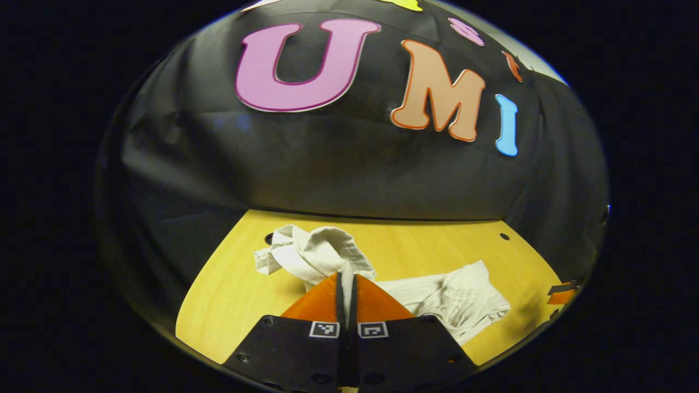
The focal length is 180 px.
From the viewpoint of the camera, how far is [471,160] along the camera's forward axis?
44.8 centimetres

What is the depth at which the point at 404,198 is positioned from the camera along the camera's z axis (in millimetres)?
495

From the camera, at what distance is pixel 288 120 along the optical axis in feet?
1.03

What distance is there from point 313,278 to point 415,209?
0.45 m

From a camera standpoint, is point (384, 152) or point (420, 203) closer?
point (384, 152)

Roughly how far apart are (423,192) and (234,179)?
529 mm

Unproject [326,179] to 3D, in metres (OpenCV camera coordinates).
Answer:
(-0.055, -0.060, 0.425)

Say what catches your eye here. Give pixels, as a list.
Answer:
- trousers (464, 297)

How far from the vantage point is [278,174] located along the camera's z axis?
15.42 inches

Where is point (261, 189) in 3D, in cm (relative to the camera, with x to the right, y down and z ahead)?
(-22.5, -3.3, 41.1)

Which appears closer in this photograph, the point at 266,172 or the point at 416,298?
the point at 416,298

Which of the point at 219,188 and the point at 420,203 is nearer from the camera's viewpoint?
the point at 219,188

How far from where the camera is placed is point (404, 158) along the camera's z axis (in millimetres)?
424

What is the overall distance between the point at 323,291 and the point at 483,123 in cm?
62.8

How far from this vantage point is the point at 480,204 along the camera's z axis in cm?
54.1

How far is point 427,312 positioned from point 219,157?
0.56 metres

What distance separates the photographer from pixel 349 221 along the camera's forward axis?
0.52 meters

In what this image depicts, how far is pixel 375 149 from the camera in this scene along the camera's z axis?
15.61 inches
